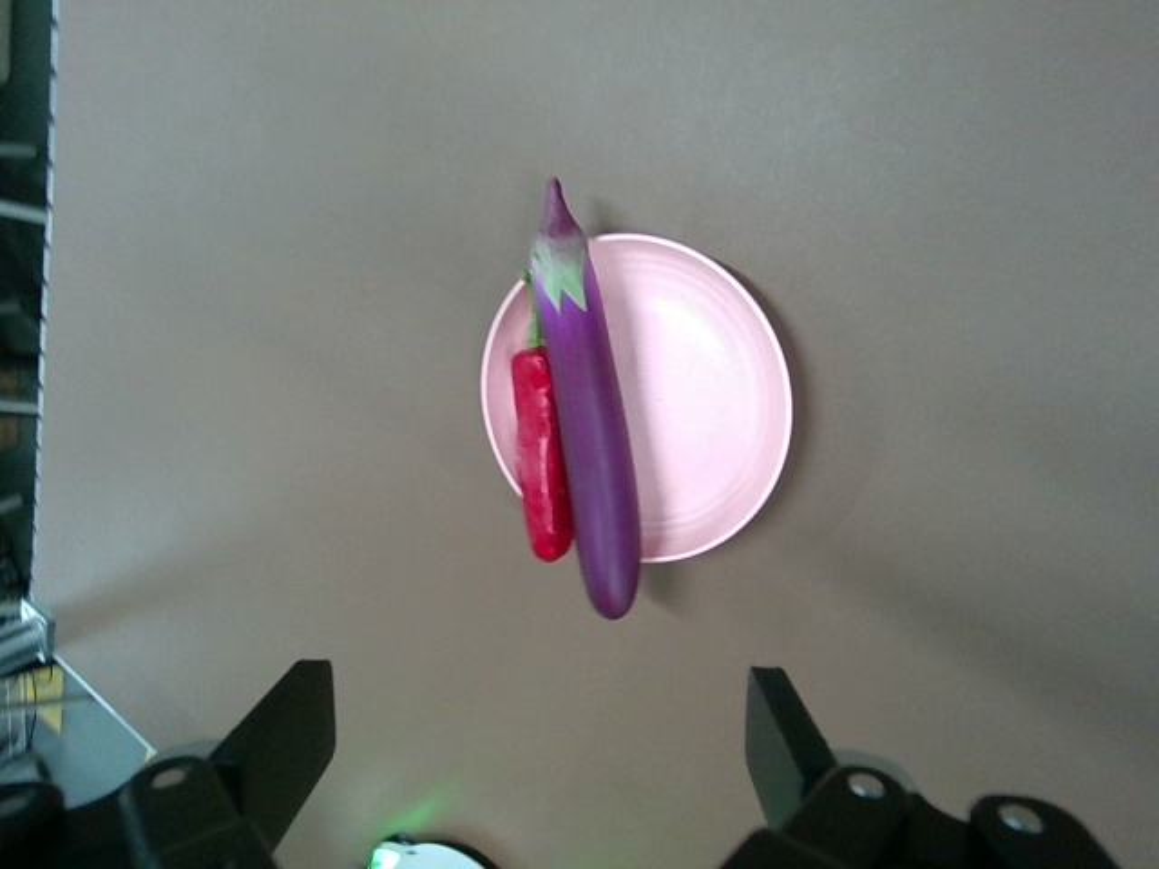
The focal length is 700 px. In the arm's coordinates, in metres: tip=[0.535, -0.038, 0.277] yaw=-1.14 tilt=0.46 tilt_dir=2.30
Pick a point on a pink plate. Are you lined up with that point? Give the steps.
Pink plate: pixel (701, 370)
Where the gripper would land: (764, 456)
Error right in the image ≈ -0.040 m
Error up in the image ≈ 0.047 m
Image right, in the arm's axes = (cos(yaw), sin(yaw)) = (cos(-1.14), sin(-1.14)) = (0.418, -0.909)
Image up, in the arm's axes = (-sin(yaw), cos(yaw)) = (0.909, 0.418)
Move = error right × image right + error up × image up = -0.040 × (0.418, -0.909) + 0.047 × (0.909, 0.418) = (0.026, 0.056) m
Goal = tip + move = (0.535, -0.038) + (0.026, 0.056) = (0.561, 0.018) m
Distance to move = √(0.026² + 0.056²) = 0.062 m
Lined up (within 0.02 m)? 0.062 ≥ 0.02, so no
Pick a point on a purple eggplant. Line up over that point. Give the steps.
Purple eggplant: pixel (593, 424)
Where the gripper would land: (764, 456)
Error right in the image ≈ -0.088 m
Error up in the image ≈ 0.021 m
Image right, in the arm's axes = (cos(yaw), sin(yaw)) = (cos(-1.14), sin(-1.14)) = (0.418, -0.909)
Image up, in the arm's axes = (-sin(yaw), cos(yaw)) = (0.909, 0.418)
Move = error right × image right + error up × image up = -0.088 × (0.418, -0.909) + 0.021 × (0.909, 0.418) = (-0.018, 0.089) m
Goal = tip + move = (0.535, -0.038) + (-0.018, 0.089) = (0.517, 0.051) m
Distance to move = √((-0.018)² + 0.089²) = 0.091 m
Lined up to begin with (within 0.02 m)? 0.091 ≥ 0.02, so no
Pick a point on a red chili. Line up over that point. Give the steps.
Red chili: pixel (540, 475)
Where the gripper would land: (764, 456)
Error right in the image ≈ -0.132 m
Error up in the image ≈ -0.017 m
Image right, in the arm's axes = (cos(yaw), sin(yaw)) = (cos(-1.14), sin(-1.14)) = (0.418, -0.909)
Image up, in the arm's axes = (-sin(yaw), cos(yaw)) = (0.909, 0.418)
Move = error right × image right + error up × image up = -0.132 × (0.418, -0.909) + (-0.017) × (0.909, 0.418) = (-0.071, 0.113) m
Goal = tip + move = (0.535, -0.038) + (-0.071, 0.113) = (0.464, 0.075) m
Distance to move = √((-0.071)² + 0.113²) = 0.133 m
Lined up to begin with (within 0.02 m)? 0.133 ≥ 0.02, so no
